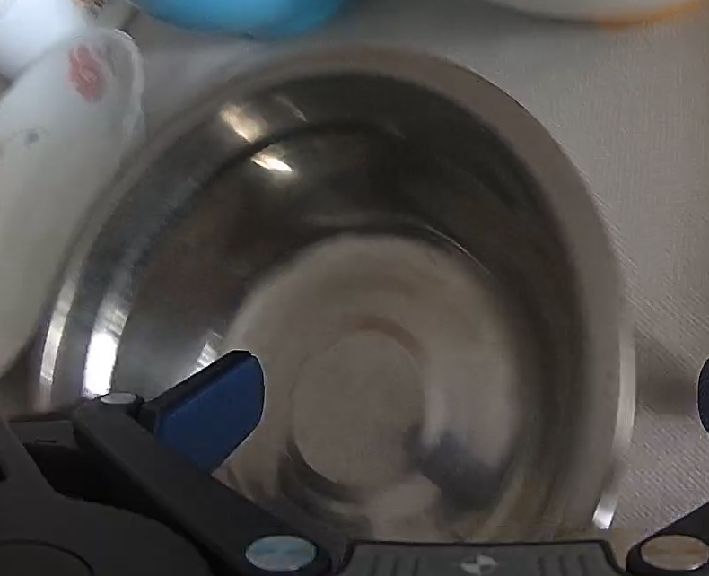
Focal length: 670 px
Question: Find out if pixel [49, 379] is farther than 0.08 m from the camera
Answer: yes

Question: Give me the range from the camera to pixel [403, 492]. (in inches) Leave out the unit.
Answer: 7.9

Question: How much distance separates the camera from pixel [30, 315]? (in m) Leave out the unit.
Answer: 0.325

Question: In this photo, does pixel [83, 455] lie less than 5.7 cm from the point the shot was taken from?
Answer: no

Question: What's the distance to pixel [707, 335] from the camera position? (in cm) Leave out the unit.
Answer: 16.6

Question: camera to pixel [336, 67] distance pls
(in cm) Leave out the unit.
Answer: 18.6

